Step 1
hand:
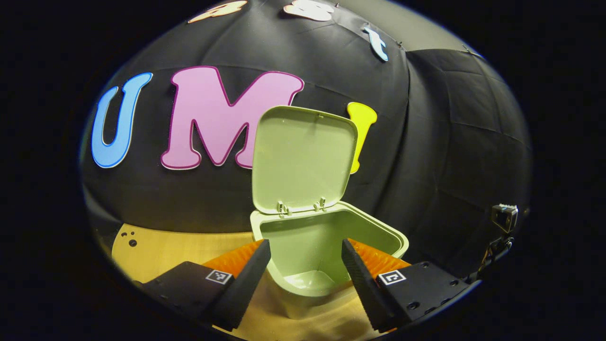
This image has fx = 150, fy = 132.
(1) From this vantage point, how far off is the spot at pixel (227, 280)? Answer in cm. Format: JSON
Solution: {"answer_cm": 6.0}
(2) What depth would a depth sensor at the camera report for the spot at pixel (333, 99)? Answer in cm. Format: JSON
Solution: {"answer_cm": 42.4}
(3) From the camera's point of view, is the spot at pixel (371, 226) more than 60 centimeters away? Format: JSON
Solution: {"answer": false}
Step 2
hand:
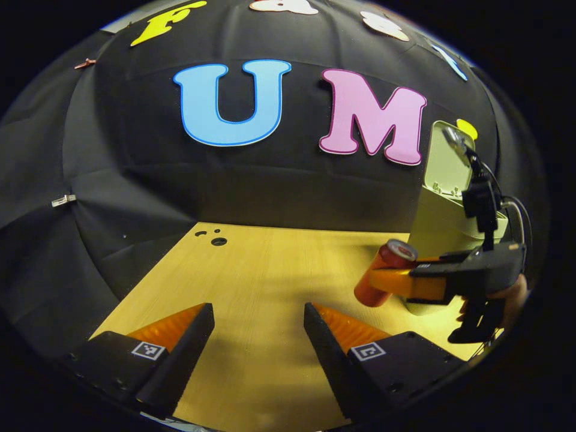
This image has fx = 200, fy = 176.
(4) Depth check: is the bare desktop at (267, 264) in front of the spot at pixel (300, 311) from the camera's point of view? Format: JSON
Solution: {"answer": false}
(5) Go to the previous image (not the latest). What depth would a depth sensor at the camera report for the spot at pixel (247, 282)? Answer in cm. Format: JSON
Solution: {"answer_cm": 7.4}
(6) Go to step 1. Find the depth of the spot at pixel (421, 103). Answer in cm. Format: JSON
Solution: {"answer_cm": 52.9}
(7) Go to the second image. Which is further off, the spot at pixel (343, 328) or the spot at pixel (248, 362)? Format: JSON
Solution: {"answer": "spot at pixel (248, 362)"}
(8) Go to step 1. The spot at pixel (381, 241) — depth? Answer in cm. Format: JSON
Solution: {"answer_cm": 22.0}
